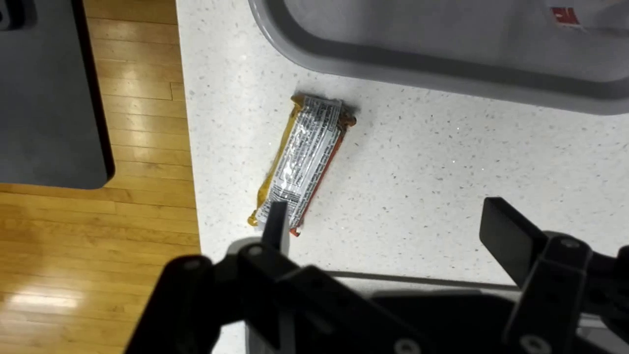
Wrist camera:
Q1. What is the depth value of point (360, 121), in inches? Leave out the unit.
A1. 11.0

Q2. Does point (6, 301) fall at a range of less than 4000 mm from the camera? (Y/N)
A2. Y

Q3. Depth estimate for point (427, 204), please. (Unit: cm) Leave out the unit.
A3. 30.9

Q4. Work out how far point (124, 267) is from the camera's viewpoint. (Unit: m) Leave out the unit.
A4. 1.524

